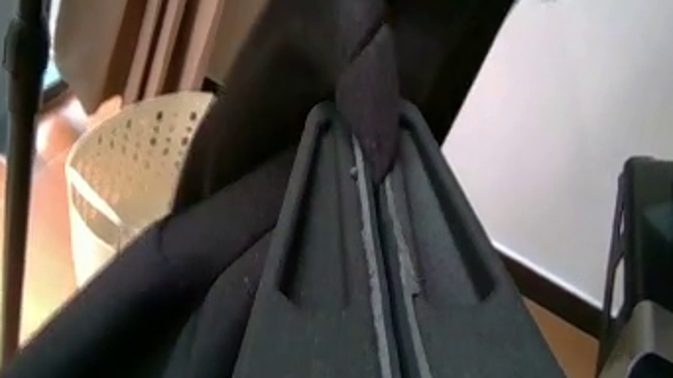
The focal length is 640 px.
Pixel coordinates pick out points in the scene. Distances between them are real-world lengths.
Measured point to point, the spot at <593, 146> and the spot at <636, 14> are 1 foot apart.
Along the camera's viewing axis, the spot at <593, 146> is 5 feet out.
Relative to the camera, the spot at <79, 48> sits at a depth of 4 feet.
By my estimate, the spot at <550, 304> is 5 feet from the camera.
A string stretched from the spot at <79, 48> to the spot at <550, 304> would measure 4 feet.
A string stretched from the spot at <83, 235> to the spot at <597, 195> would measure 4 feet.
